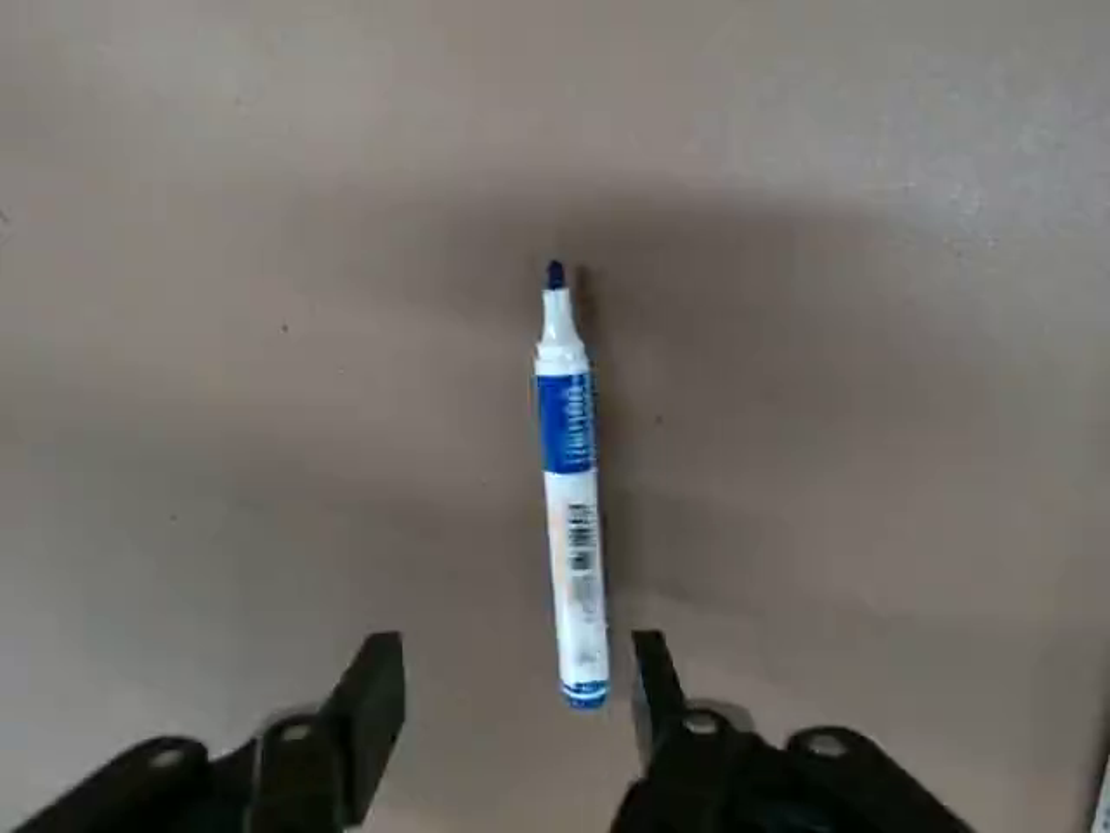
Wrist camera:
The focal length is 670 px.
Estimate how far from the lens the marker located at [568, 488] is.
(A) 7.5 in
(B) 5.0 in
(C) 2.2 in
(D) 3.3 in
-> A
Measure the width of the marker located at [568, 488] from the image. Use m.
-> 0.015 m.
